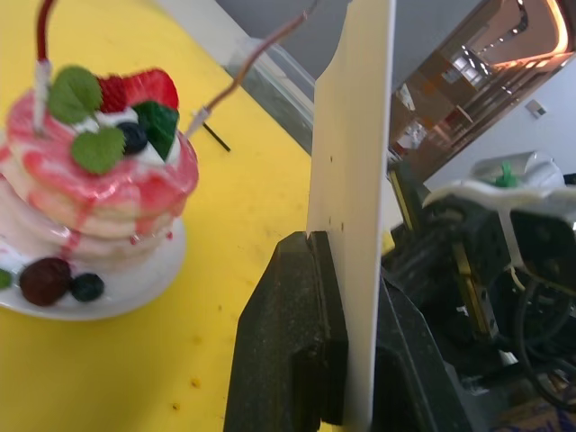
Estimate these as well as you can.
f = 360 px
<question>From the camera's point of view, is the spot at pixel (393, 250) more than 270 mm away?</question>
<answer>Nope.</answer>
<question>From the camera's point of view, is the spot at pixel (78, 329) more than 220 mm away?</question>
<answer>Nope.</answer>
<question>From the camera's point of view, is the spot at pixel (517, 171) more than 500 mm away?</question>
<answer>Nope.</answer>
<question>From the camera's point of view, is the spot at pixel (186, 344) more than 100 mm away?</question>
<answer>Yep.</answer>
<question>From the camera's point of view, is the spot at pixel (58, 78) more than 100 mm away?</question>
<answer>Yep.</answer>
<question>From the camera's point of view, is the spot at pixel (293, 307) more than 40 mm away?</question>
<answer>Yep.</answer>
